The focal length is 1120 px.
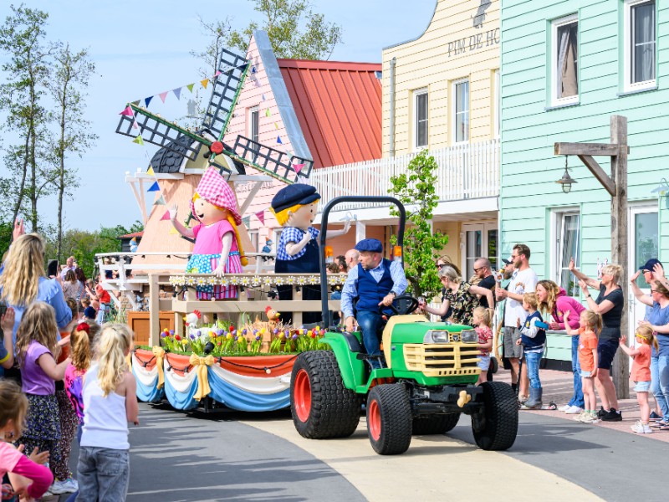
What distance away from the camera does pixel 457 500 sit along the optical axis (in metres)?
7.97

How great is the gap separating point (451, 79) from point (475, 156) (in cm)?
298

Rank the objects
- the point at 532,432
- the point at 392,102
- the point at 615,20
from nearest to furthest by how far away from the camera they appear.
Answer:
the point at 532,432, the point at 615,20, the point at 392,102

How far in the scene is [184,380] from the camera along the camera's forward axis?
12.7 metres

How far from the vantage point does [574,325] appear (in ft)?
43.9

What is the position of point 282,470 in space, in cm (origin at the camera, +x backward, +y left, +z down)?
(-916, 43, 180)

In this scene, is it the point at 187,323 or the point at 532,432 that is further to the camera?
the point at 187,323

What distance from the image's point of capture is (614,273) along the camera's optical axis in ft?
42.0

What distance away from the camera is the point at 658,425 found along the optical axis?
1169 cm

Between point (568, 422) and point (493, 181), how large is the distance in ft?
31.8

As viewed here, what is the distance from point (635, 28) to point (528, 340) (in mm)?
6746

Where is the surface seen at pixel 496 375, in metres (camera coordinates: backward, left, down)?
(-16.78, -2.43, 1.87)

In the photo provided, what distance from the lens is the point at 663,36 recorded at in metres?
16.9

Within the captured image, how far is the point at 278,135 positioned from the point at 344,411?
20.3 metres

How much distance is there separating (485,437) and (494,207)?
11388 millimetres

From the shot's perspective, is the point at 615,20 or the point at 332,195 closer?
the point at 615,20

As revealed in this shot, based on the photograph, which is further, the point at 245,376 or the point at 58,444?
the point at 245,376

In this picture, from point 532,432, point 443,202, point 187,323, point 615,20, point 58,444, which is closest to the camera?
point 58,444

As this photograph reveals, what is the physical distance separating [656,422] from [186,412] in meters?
5.40

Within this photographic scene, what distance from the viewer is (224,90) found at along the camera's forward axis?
90.2ft

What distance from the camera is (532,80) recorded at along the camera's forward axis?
19.9m

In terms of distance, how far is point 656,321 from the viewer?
38.1ft

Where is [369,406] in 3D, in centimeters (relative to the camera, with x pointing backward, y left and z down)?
(-997, -31, 139)
